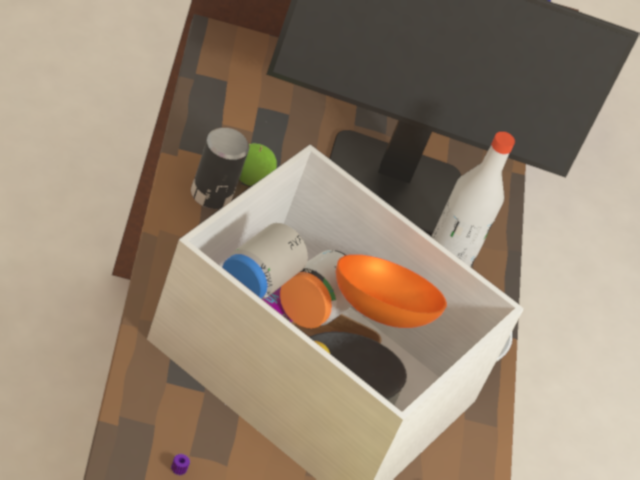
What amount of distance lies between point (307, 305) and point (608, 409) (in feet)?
4.400

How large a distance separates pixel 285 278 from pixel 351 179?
0.214 metres

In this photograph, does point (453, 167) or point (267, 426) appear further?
point (453, 167)

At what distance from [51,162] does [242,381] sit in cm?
136.8

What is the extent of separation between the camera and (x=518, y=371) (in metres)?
4.000

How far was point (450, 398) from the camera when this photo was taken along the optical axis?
280.0 cm

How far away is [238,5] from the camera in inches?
132.57

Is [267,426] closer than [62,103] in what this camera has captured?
Yes

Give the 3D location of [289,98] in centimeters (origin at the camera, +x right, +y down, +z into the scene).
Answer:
(-5.1, -23.6, 331.2)

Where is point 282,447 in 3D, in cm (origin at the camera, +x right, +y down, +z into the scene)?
(-5.3, 29.4, 281.2)

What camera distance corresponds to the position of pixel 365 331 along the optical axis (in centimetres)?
296.9

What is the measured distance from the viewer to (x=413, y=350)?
9.809ft

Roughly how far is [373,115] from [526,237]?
101.3cm

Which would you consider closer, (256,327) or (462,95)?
(256,327)

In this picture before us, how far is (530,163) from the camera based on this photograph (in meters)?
3.144

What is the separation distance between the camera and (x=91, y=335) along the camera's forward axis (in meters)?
3.769

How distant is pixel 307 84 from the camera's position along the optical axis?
312.2 centimetres
